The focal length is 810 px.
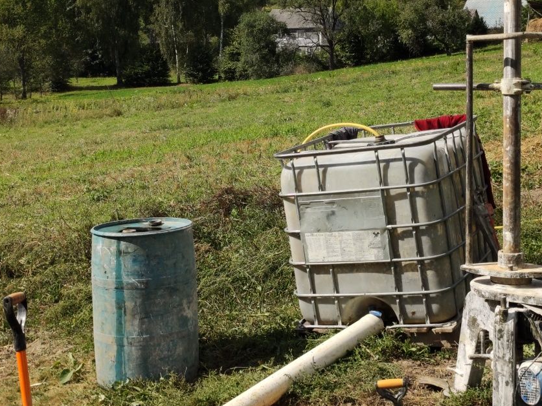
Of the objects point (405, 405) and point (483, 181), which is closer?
point (405, 405)

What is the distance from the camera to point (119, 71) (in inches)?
2294

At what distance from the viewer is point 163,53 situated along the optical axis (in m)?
56.9

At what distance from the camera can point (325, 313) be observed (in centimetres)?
620

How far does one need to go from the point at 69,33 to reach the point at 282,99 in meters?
33.3

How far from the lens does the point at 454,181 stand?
591 cm

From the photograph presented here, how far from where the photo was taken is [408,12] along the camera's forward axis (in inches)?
1977

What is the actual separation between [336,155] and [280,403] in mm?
1744

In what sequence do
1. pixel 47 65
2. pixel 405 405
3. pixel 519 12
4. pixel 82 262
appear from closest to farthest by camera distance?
pixel 519 12 → pixel 405 405 → pixel 82 262 → pixel 47 65

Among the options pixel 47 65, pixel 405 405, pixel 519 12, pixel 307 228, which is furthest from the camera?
pixel 47 65

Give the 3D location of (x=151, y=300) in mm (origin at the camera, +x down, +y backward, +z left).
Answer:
(625, -5443, 783)

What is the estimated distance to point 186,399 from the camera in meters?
5.32

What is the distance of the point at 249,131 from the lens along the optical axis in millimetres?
18113

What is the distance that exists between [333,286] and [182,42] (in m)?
51.9

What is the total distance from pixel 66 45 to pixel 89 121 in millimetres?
29331

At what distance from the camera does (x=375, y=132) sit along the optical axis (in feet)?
23.5

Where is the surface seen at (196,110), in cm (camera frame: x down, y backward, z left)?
(-322, -2769, 255)

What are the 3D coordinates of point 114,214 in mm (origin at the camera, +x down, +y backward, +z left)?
(116, -9907, 1879)

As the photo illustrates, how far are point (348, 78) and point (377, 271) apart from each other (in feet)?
88.9

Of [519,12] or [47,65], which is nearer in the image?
[519,12]

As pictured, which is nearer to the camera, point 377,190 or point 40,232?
point 377,190

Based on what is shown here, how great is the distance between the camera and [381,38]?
170 feet

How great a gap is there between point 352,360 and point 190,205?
4192mm
